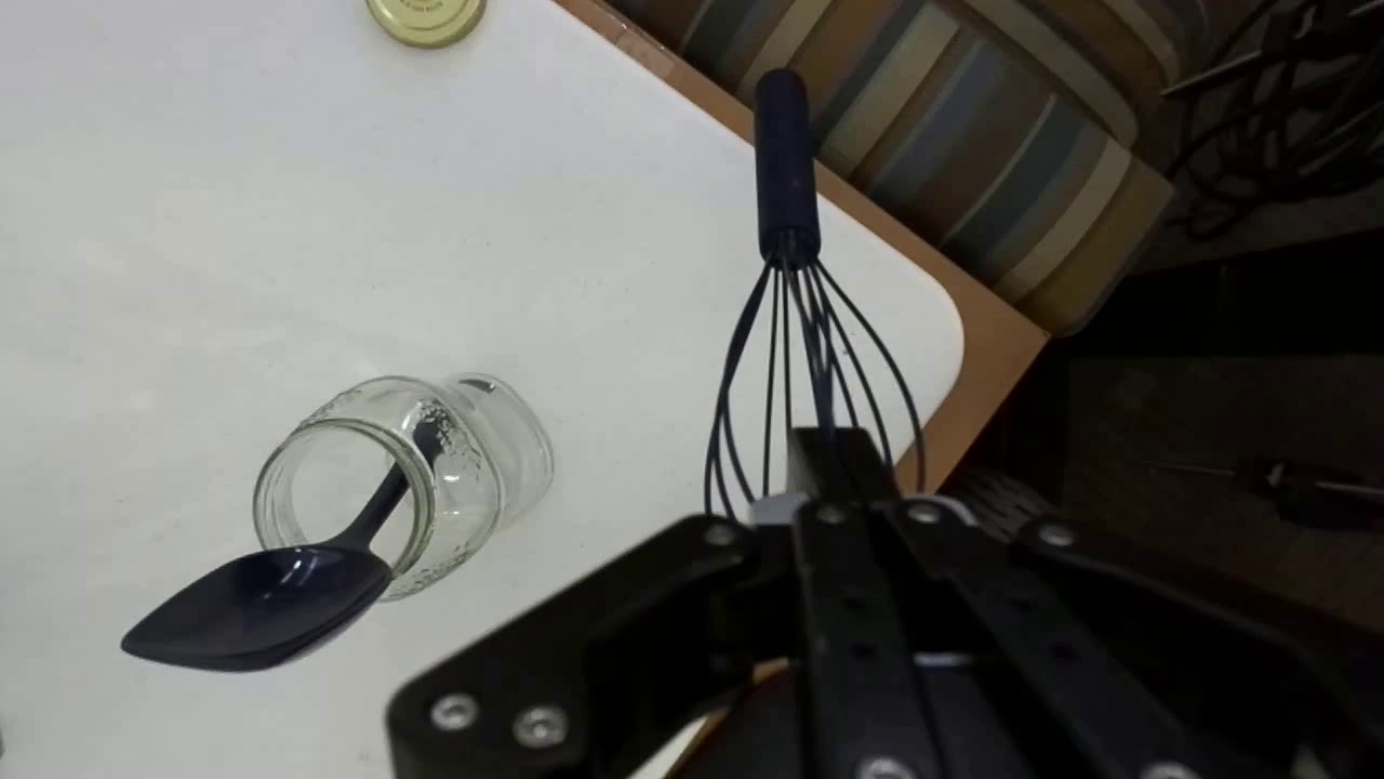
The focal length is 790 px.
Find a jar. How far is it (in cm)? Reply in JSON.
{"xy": [482, 479], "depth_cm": 31.1}
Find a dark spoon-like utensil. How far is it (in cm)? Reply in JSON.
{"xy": [281, 598], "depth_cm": 23.6}
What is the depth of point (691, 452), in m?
0.452
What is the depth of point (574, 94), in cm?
44.9
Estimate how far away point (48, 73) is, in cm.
45.5
